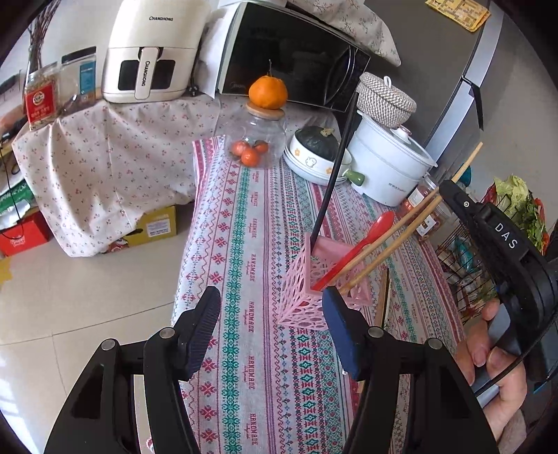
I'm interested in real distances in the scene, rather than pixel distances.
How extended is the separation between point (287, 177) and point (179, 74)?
37.4 cm

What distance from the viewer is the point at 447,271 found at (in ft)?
1.79

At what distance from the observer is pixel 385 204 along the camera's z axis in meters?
0.52

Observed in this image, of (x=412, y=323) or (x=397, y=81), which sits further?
(x=397, y=81)

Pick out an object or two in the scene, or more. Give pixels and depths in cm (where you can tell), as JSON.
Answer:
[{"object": "air fryer", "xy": [150, 52]}, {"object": "glass jar", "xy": [255, 140]}, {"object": "wooden chopstick", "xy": [401, 224]}, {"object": "squash", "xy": [317, 150], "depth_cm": 43.0}, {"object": "red spoon", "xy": [363, 241]}, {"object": "pink perforated holder", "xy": [307, 283], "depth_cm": 19.1}]

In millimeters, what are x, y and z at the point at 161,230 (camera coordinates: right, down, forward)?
(-342, -17, 599)

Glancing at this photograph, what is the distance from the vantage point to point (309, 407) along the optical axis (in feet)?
0.63

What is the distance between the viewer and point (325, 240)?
23.8 cm

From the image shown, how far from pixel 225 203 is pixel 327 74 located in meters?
0.52

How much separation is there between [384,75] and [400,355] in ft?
3.13

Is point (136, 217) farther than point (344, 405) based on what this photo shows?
Yes

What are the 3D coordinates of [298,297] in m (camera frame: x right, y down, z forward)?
(0.025, 0.062, 0.207)

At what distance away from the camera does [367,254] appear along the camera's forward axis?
0.23 metres

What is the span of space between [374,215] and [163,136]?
0.56m

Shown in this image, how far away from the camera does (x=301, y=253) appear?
237 mm

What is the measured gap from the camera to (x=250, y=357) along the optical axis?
221mm

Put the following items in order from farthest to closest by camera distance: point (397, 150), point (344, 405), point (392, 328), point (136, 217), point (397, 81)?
point (397, 81) > point (136, 217) > point (397, 150) > point (392, 328) > point (344, 405)

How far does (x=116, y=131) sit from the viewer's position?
360 millimetres
